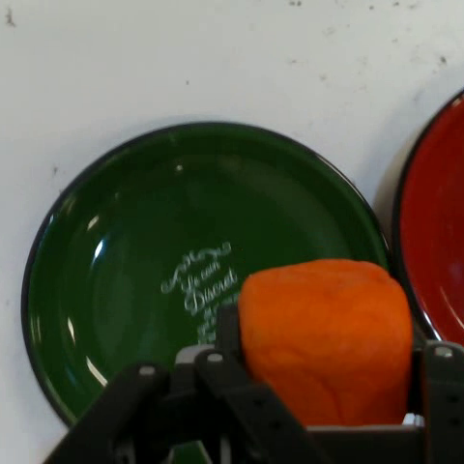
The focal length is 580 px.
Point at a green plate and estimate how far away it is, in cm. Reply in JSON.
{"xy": [122, 290], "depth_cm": 37.9}
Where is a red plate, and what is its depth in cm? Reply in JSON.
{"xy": [461, 214], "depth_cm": 37.4}
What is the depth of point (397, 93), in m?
0.405
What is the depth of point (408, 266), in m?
0.343
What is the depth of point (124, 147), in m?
0.375
